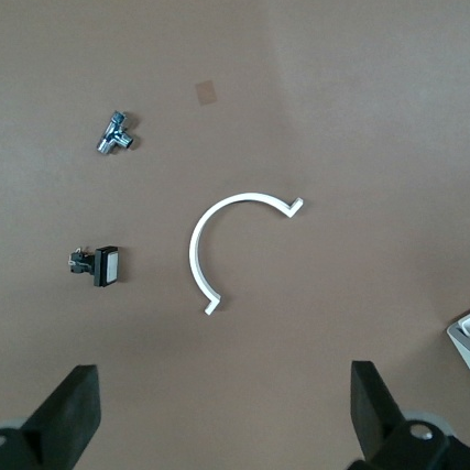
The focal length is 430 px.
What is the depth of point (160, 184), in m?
0.577
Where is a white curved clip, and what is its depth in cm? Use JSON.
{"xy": [247, 197], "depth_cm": 57.0}
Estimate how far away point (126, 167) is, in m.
0.576
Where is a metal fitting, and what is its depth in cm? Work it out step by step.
Pixel: (115, 137)
Endpoints: (106, 130), (131, 143)
Size in the image = sqrt((131 - 106)**2 + (143 - 130)**2) = 28 px
True size ~ 3.7 cm
Distance = focal length * true size / size in the image = 430 * 3.7 / 28 = 56.8 cm
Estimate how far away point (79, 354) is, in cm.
60.1
